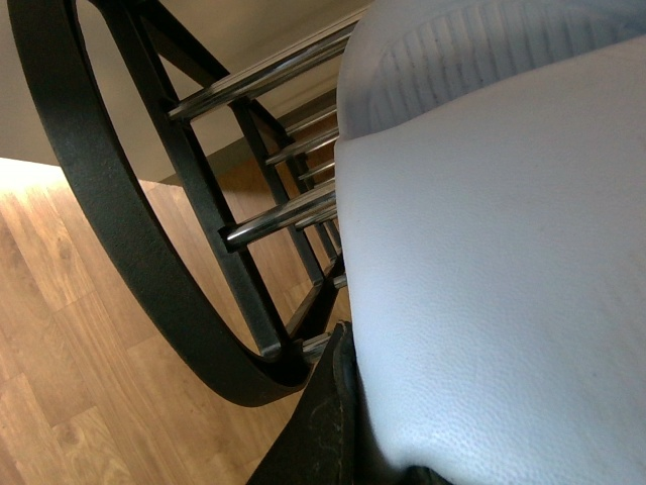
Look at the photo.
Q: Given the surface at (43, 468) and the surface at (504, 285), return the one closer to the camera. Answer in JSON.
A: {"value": "surface at (504, 285)"}
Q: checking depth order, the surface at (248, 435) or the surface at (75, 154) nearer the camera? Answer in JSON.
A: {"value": "surface at (75, 154)"}
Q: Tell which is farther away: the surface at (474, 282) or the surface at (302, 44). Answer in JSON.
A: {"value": "surface at (302, 44)"}
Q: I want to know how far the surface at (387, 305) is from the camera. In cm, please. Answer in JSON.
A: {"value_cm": 7.0}
